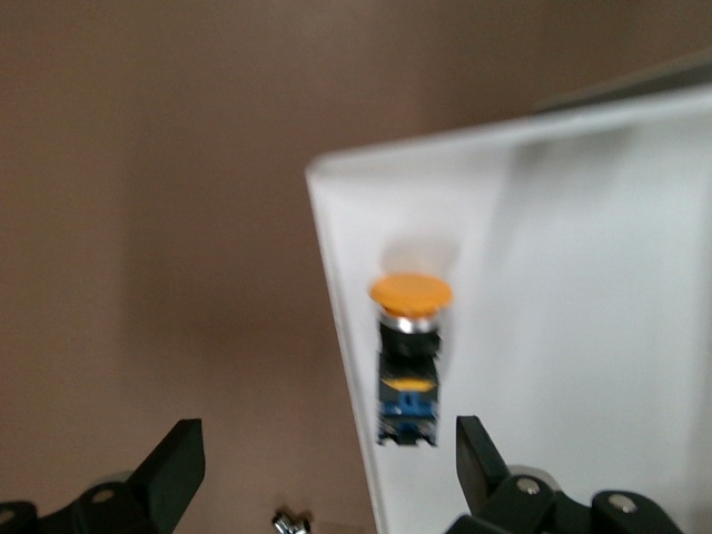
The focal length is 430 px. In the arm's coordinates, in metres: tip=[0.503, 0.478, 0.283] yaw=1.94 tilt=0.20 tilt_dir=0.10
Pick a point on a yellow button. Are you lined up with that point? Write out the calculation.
Yellow button: at (406, 294)
Going straight down, the gripper lands at: (359, 243)
Error right in the picture ≈ 0.035 m
Error up in the picture ≈ 0.019 m (measured in the arm's xy plane; from this camera angle, the point appears below the landing spot)
Picture right, in the arm's axes = (cos(yaw), sin(yaw)) = (cos(1.94), sin(1.94)) = (-0.361, 0.933)
Picture up, in the arm's axes = (-sin(yaw), cos(yaw)) = (-0.933, -0.361)
Move = error right * picture right + error up * picture up = 0.035 * (-0.361, 0.933) + 0.019 * (-0.933, -0.361) = (-0.030, 0.026) m
New position = tip + move = (0.503, 0.478) + (-0.030, 0.026) = (0.473, 0.504) m
Length of the move = sqrt((-0.030)^2 + 0.026^2) = 0.040 m
Lined up (within 0.02 m)? 0.040 >= 0.02, so no
